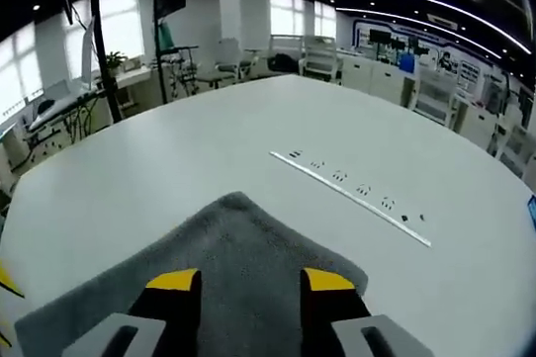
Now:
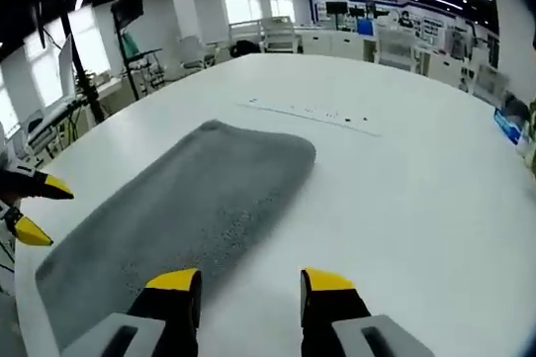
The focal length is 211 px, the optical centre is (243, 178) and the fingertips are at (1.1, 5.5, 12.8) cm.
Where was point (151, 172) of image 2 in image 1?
[156, 255]
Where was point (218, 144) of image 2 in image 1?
[242, 237]
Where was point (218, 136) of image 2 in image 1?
[243, 224]
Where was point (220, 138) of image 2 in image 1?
[245, 228]
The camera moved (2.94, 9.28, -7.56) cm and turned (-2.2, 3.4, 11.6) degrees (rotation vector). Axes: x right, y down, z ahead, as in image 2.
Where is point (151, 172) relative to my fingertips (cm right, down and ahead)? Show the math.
Match in image 1: (156, 255)
Lens distortion: too large to triangulate
Depth ≈ 25.7 cm
Right of the camera ≈ -12.0 cm
Down from the camera ≈ -0.8 cm
Offset = (right, down, depth) - fingertips = (-12.0, -0.8, 25.7) - (1.1, 5.5, 12.8) = (-13.1, -6.3, 12.9) cm
Would closing now pinch that exact spot? no
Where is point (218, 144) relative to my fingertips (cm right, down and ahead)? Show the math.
Match in image 1: (242, 237)
Lens distortion: small
Corrected for the turn = (242, 237) rotated by (2.2, -3.4, -11.6) degrees = (241, 229)
Parallax in y = 229 - 144 = 85 px
Pixels from centre = 229 - 178 = 51 px
Depth = (focal length × move down - pixels from centre × move ahead) / parallax = (211 × 9.28 - 51 × (-7.56)) / 85 = (1958.08 - (-385.56)) / 85 = 2343.64 / 85 = 27.6 cm
Right of the camera = (x - centre x) × depth / focal length = (218 - 243) × 27.6 / 211 = -3.3 cm
Down from the camera = (y - centre y) × depth / focal length = (144 - 178) × 27.6 / 211 = -4.4 cm
Offset = (right, down, depth) - fingertips = (-3.3, -4.4, 27.6) - (1.1, 5.5, 12.8) = (-4.4, -9.9, 14.8) cm
Would closing now pinch that exact spot? no
